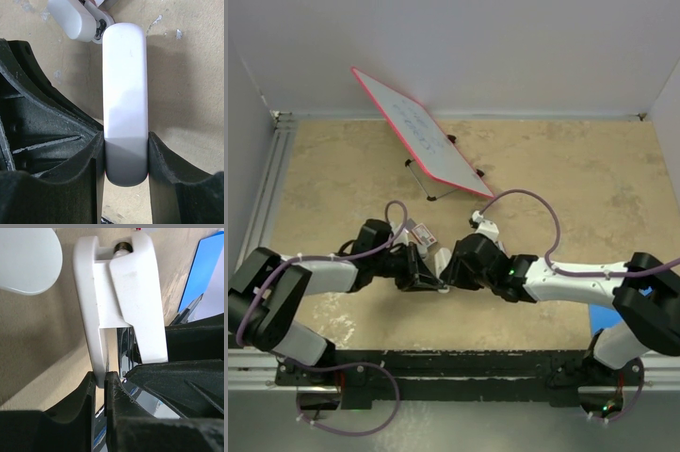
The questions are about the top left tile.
Please work out how wide the stapler near x=124, y=93 is.
(1) 27 mm
(2) 40 mm
=> (1)
The stapler near x=124, y=93, length end to end?
(1) 176 mm
(2) 102 mm
=> (2)
What's the camera depth reading for the stapler near x=124, y=93?
(1) 79 mm
(2) 125 mm
=> (2)
Tell me the distance from the viewpoint to the bench near x=217, y=117.
(1) 158 mm
(2) 90 mm
=> (1)
